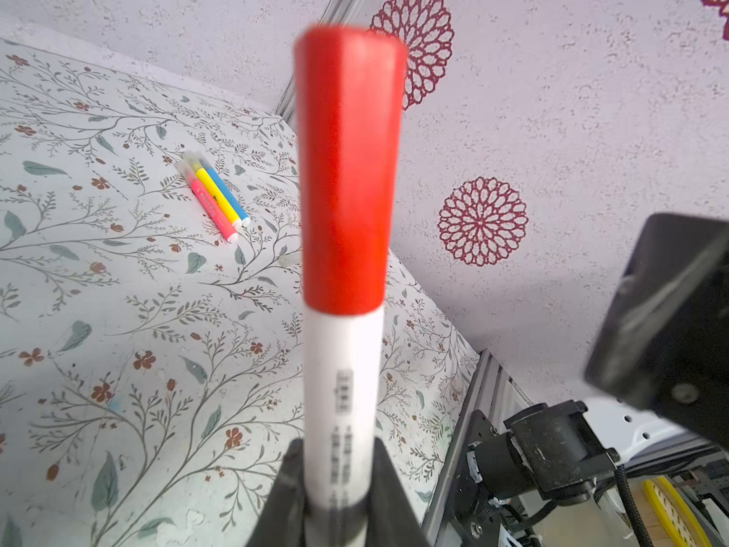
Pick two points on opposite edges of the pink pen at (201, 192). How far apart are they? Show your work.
True size ~ 13.2 cm
Edges: (179, 160), (234, 241)
Apparent size = sqrt((234 - 179)**2 + (241 - 160)**2) = 98 px
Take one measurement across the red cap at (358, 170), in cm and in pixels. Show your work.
True size ~ 1.5 cm
Edges: (300, 170), (395, 170)
Apparent size = 395 - 300 = 95 px
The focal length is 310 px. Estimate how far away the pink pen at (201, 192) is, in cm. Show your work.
Distance from the camera = focal length * true size / apparent size = 310 * 13.2 / 98 = 41.8 cm
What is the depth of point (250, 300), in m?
0.368
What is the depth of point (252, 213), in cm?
47.2
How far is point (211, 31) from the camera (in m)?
0.578
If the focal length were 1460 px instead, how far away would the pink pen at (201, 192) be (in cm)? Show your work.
Distance from the camera = focal length * true size / apparent size = 1460 * 13.2 / 98 = 196.7 cm
